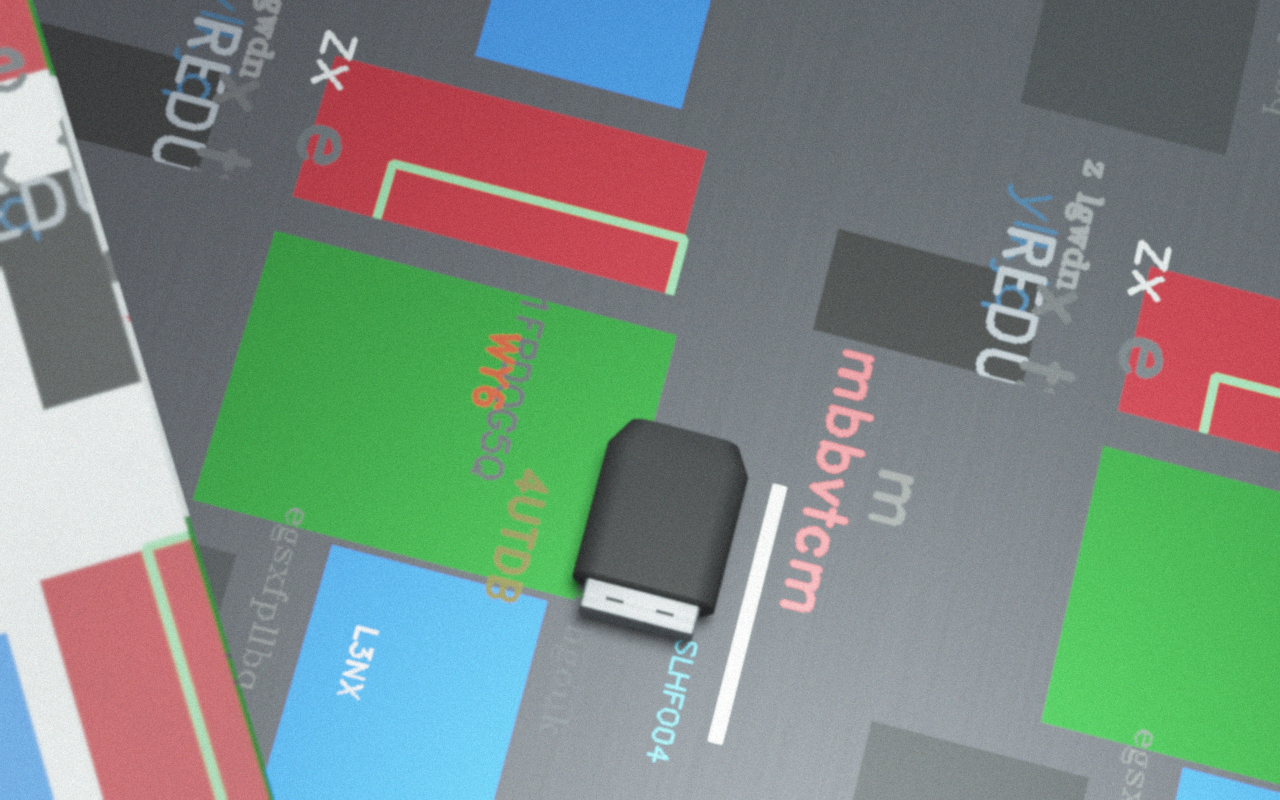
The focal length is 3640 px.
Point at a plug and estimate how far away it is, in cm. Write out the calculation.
Pixel: (660, 528)
Edge pixels: (634, 627), (685, 429)
Size in the image = √((685 - 634)² + (627 - 429)²) = 204 px
Actual size ≈ 4.5 cm
Distance from the camera = focal length · actual size / size in the image = 3640 · 4.5 / 204 = 80.3 cm
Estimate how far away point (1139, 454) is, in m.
0.80
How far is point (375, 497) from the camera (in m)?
0.79
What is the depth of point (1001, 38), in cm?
82.8
